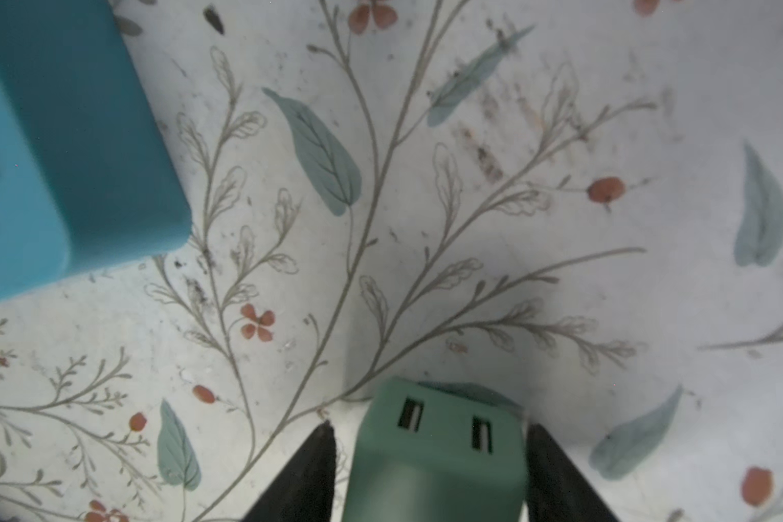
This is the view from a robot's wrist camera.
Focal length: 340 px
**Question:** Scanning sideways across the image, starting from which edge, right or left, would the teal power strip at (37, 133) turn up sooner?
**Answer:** left

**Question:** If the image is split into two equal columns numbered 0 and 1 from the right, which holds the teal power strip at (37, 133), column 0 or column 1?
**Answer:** column 1

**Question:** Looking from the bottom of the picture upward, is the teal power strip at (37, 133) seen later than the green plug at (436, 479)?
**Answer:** yes

